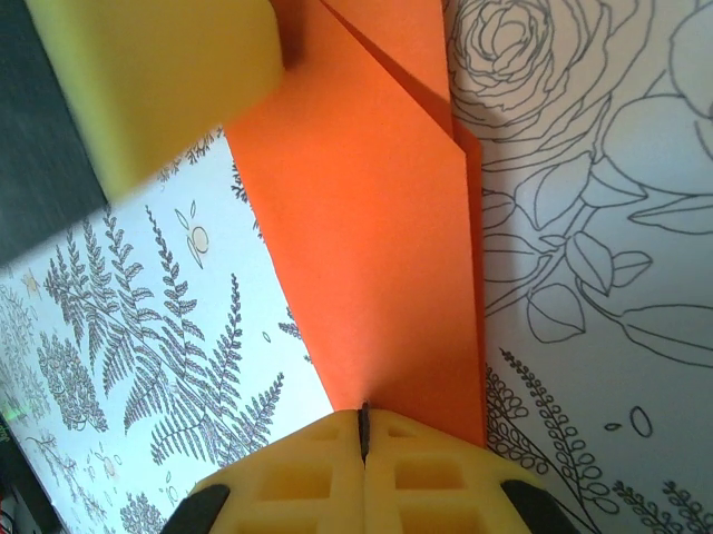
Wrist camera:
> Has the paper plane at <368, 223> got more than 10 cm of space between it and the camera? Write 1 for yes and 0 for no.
0
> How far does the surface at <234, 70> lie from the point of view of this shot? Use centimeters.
7.0 cm.
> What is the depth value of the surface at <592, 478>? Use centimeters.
6.8 cm.
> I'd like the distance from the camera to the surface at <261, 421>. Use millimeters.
119 mm.
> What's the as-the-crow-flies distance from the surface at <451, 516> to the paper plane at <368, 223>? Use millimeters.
49 mm.
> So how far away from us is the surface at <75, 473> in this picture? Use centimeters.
23.1 cm.
